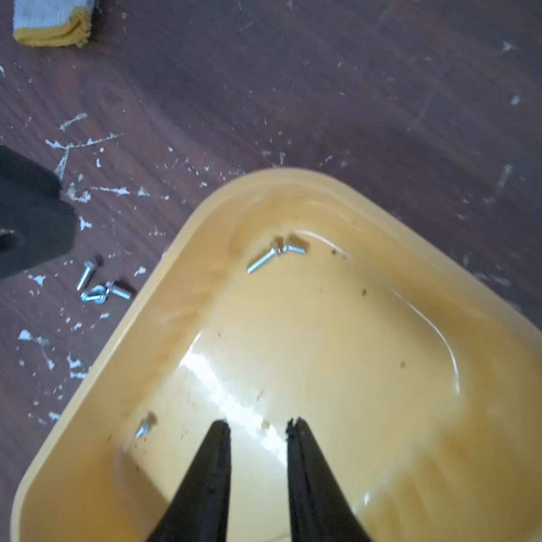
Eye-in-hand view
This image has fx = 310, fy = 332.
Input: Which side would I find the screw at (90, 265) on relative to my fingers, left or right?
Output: left
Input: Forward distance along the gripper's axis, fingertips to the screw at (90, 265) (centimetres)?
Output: About 12.9cm.
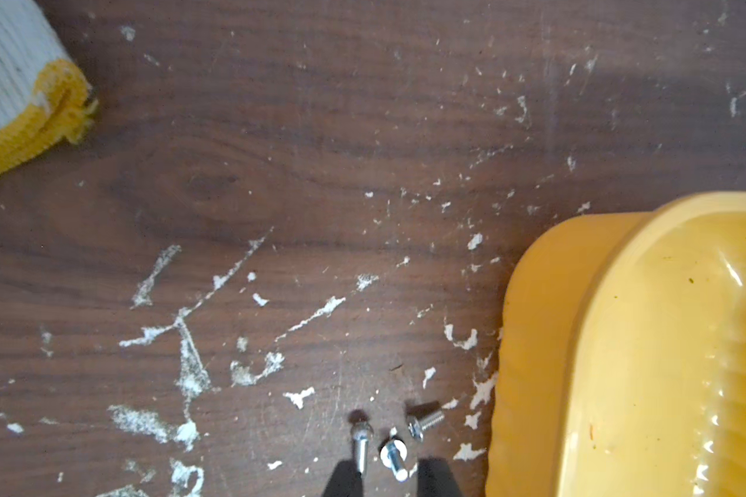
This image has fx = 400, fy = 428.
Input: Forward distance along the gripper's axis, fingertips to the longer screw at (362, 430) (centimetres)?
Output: About 5.7cm.
